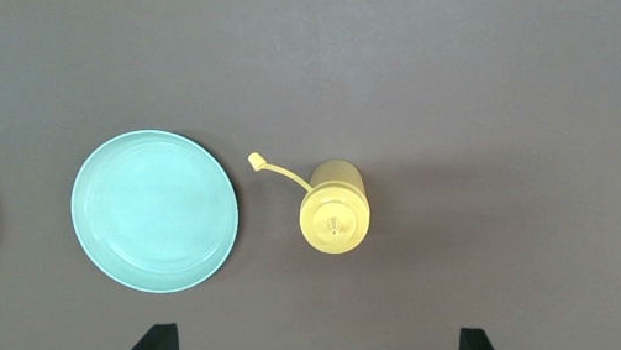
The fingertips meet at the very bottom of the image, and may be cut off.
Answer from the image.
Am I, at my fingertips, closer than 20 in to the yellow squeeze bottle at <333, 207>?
yep
